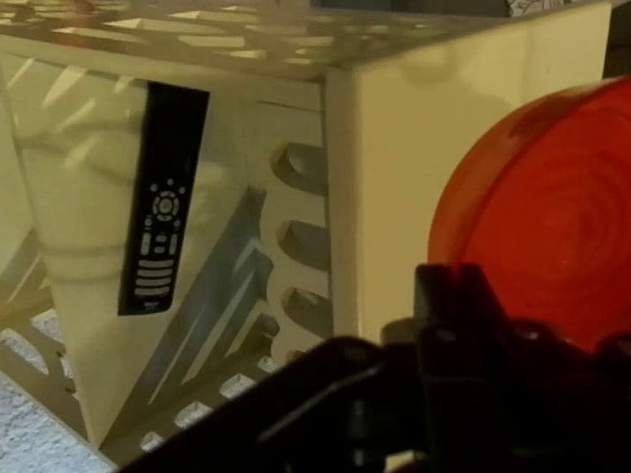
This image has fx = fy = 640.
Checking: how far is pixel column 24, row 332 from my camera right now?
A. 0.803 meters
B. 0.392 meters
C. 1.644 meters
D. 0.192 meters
A. 0.803 meters
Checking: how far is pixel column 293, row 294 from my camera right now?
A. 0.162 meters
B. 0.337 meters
B. 0.337 meters
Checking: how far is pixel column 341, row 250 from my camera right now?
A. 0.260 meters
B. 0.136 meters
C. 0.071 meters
A. 0.260 meters
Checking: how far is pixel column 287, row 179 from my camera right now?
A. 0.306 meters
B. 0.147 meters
A. 0.306 meters
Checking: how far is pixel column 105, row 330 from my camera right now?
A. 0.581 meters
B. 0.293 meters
A. 0.581 meters
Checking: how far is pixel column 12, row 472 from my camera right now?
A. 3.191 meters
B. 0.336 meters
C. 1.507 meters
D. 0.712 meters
C. 1.507 meters
